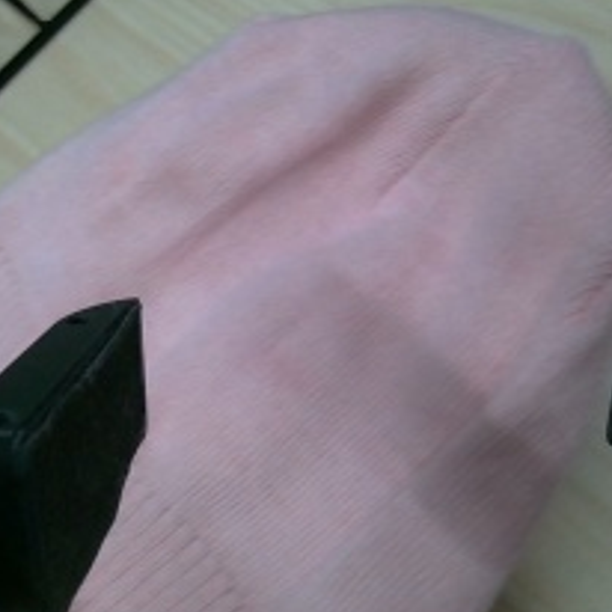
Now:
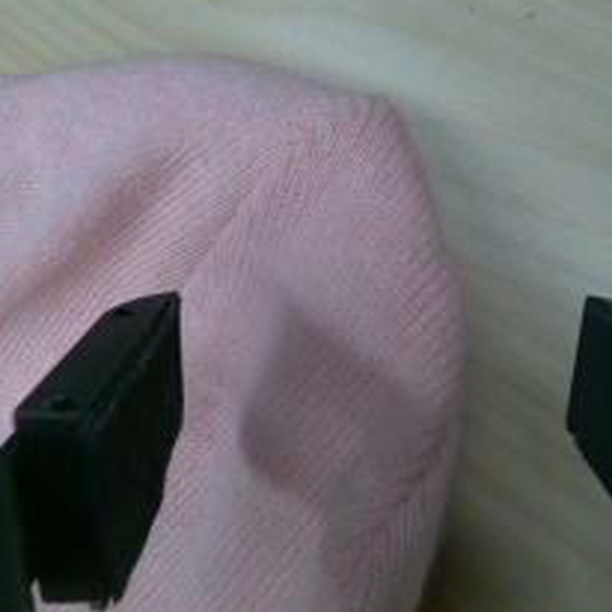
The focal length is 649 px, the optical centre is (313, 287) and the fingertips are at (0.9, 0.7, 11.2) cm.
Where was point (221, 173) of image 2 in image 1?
[458, 81]
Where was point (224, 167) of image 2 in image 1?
[461, 77]
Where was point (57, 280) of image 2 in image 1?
[314, 159]
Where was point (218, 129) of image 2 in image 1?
[458, 51]
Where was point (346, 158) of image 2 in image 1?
[553, 74]
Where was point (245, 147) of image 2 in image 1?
[478, 64]
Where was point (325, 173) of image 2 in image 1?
[537, 82]
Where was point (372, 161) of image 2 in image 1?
[571, 78]
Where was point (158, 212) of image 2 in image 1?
[404, 110]
